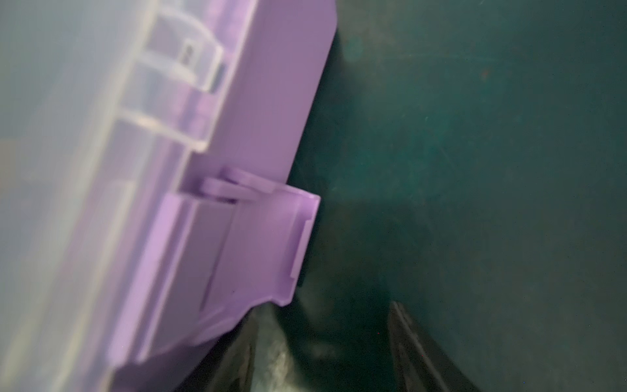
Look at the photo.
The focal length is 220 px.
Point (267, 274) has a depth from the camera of 9 cm.
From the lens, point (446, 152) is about 10 cm away.
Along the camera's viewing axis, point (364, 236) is 11 cm out.
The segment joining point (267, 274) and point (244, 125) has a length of 6 cm.
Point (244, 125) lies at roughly 7 cm from the camera.
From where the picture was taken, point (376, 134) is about 11 cm away.
